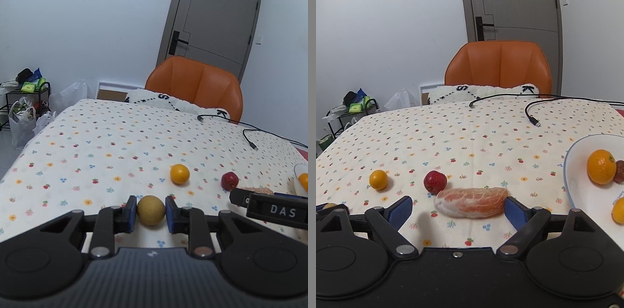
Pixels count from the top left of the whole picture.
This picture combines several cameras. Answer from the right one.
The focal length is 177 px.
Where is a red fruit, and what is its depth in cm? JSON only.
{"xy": [435, 181], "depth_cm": 18.2}
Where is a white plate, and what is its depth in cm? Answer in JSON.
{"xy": [595, 204], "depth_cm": 13.7}
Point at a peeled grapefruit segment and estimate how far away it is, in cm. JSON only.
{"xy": [471, 202], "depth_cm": 15.1}
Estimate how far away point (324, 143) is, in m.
1.596
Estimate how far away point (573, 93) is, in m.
1.239
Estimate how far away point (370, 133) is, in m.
0.344
